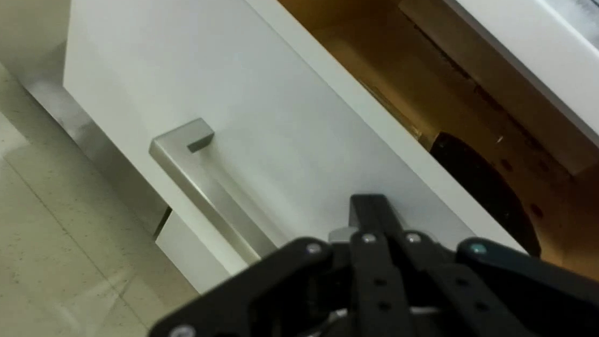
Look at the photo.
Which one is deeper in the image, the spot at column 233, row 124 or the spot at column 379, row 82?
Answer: the spot at column 379, row 82
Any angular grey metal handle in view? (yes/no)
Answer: yes
